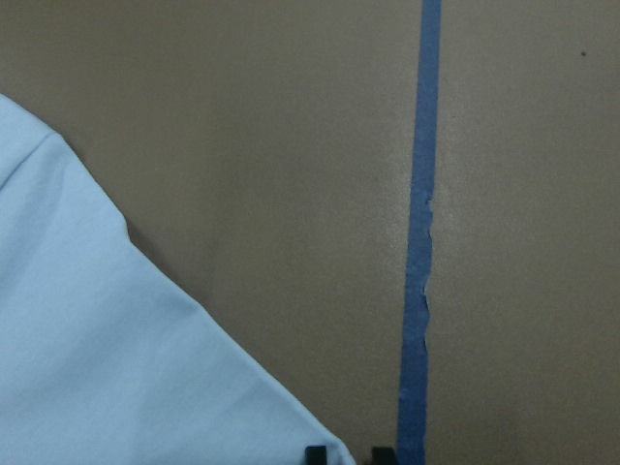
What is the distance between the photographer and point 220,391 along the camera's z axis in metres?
0.171

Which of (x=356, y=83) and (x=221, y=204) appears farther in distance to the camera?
(x=356, y=83)

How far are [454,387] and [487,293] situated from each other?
0.131 ft

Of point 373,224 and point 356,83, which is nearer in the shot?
point 373,224

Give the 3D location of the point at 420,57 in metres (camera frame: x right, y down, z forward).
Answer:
(0.057, -0.090, 0.231)

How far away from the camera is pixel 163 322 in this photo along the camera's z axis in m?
0.184

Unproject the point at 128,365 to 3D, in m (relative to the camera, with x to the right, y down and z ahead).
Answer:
(-0.072, 0.053, 0.177)

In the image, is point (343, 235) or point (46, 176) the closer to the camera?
point (343, 235)

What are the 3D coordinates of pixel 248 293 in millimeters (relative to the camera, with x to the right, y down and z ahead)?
(-26, 26, 186)

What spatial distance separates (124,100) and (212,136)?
55mm

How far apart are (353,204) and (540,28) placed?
0.142 m

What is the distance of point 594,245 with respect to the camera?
7.25 inches

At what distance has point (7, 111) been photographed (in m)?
0.232

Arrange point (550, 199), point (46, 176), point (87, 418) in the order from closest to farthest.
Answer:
point (87, 418) → point (550, 199) → point (46, 176)

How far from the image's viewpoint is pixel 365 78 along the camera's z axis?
0.748 feet

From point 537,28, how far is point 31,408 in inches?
11.53

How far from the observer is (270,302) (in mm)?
184

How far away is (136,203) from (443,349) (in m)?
0.148

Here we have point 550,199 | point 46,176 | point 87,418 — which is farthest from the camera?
point 46,176

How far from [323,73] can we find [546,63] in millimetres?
112

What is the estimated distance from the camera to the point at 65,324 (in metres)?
0.186

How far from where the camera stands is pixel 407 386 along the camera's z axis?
167mm

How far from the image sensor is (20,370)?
180mm
